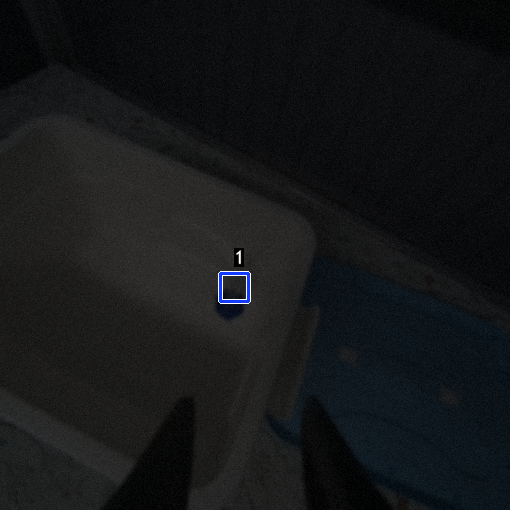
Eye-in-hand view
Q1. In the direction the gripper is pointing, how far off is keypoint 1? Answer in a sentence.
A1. The approach-axis offset between the TCP and keypoint 1 is 259 millimetres.

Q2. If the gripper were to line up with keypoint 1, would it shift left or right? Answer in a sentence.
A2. To center on keypoint 1, the arm must translate left.

